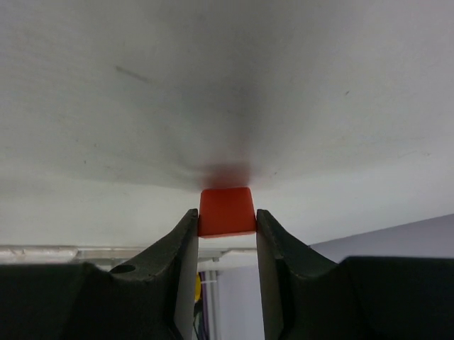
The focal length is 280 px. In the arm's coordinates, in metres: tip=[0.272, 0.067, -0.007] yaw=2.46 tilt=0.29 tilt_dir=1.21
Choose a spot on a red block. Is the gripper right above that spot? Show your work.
Red block: pixel (225, 211)
Where the gripper would land: (228, 191)
Offset right in the image ≈ -0.002 m
Offset up in the image ≈ 0.014 m, ignoring height (the point only appears below the landing spot because of the viewpoint)
Image right, in the arm's axes = (cos(yaw), sin(yaw)) = (cos(2.46), sin(2.46)) = (-0.777, 0.630)
Image up, in the arm's axes = (-sin(yaw), cos(yaw)) = (-0.630, -0.777)
Move = offset right × image right + offset up × image up = -0.002 × (-0.777, 0.630) + 0.014 × (-0.630, -0.777) = (-0.007, -0.012) m
Target = tip + move = (0.272, 0.067) + (-0.007, -0.012) = (0.265, 0.055) m
Distance to move = √((-0.007)² + (-0.012)²) = 0.014 m
Lined up (within 0.02 m)? 0.014 < 0.02, so yes
